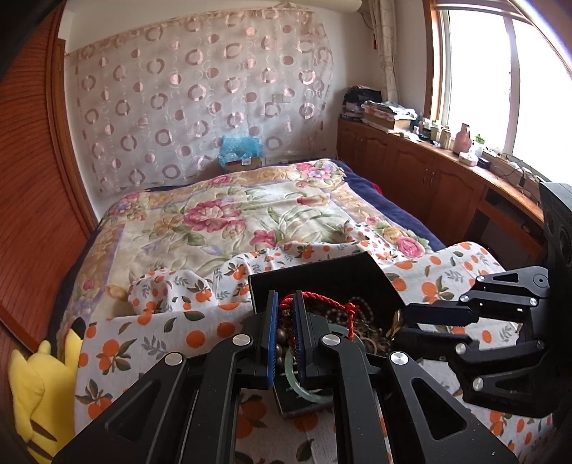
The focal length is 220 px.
cluttered wooden cabinet position in the image: (429, 167)
sensor-to-point at (242, 97) distance (m): 1.514
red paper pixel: not in the image
the floral quilt @ (214, 213) depth value (m): 0.933
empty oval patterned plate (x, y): not visible
